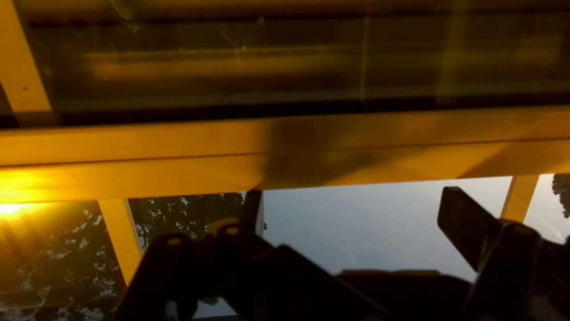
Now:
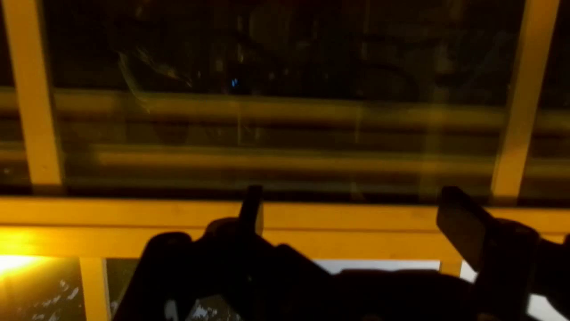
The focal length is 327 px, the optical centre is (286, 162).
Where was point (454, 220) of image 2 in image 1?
on the gripper
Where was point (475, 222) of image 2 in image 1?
on the gripper
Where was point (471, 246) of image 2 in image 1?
on the gripper
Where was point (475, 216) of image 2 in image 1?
on the gripper
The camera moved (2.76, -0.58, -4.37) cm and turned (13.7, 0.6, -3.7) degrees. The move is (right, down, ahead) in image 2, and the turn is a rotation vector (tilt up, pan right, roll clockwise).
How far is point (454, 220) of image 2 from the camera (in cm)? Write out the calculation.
Same point in image 1: it moves with the camera, so can't triangulate
Depth ≈ 14.4 cm
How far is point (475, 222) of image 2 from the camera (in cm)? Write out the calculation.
Same point in image 1: it moves with the camera, so can't triangulate
Depth ≈ 12.8 cm
